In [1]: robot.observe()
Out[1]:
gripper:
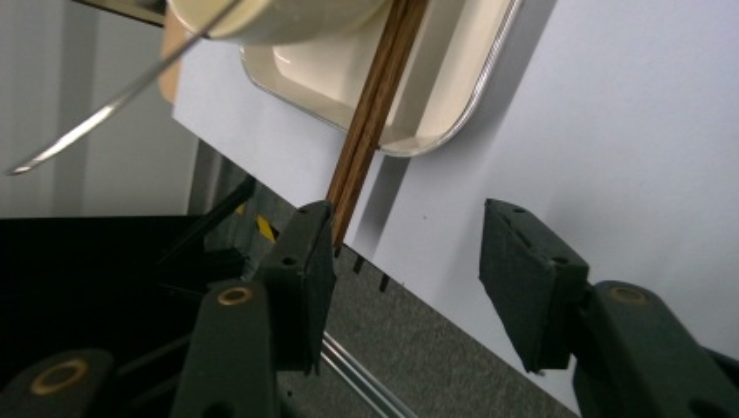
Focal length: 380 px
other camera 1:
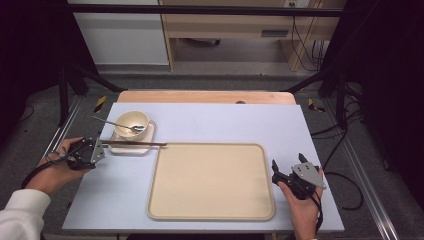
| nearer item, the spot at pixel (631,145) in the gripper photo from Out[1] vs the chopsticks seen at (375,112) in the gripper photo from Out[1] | The spot at pixel (631,145) in the gripper photo from Out[1]. |
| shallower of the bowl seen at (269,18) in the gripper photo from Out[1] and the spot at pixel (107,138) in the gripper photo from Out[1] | The bowl seen at (269,18) in the gripper photo from Out[1]. |
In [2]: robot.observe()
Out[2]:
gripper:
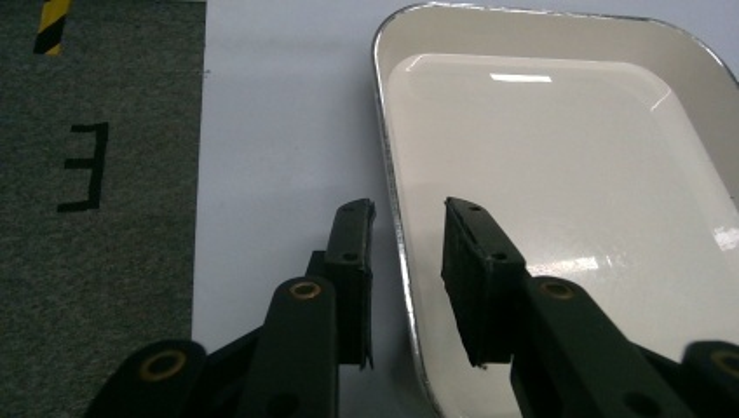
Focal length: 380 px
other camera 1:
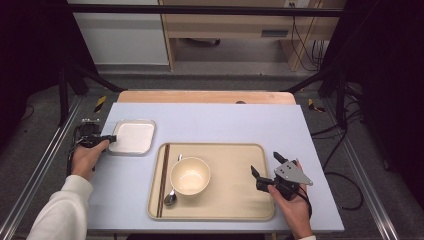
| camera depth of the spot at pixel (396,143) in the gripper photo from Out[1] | 15.3cm. |
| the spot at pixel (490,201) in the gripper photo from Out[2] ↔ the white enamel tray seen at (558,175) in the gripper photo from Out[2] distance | 3.2cm. |
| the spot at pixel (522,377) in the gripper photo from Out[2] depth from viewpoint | 6.5cm. |
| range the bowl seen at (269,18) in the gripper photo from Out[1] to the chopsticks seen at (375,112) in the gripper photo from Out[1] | 4.9cm. |
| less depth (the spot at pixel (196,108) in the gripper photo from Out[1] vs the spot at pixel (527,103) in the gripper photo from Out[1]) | The spot at pixel (527,103) in the gripper photo from Out[1]. |
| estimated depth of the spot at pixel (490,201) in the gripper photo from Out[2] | 13.1cm. |
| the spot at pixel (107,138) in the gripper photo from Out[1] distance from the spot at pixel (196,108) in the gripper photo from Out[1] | 111.0cm. |
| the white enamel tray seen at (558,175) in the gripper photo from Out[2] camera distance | 14.0cm. |
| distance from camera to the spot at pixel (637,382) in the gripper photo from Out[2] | 4.6cm. |
